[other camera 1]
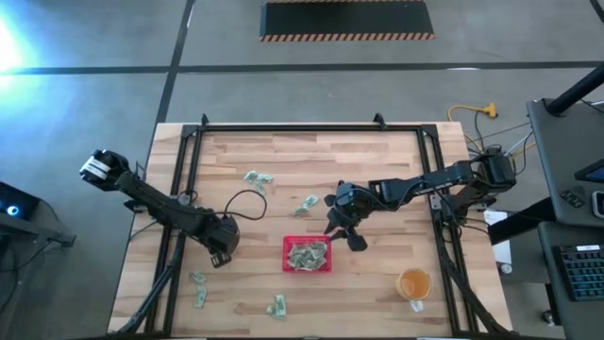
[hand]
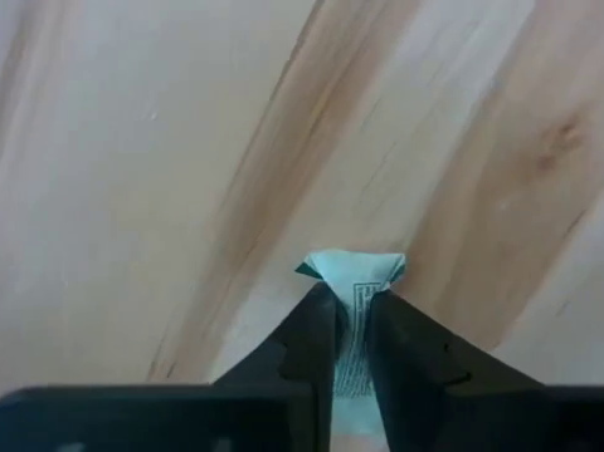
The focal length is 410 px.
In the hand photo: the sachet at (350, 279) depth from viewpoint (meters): 0.100
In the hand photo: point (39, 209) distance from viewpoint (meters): 0.095
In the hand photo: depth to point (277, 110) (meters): 0.091
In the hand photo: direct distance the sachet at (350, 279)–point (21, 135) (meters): 0.081
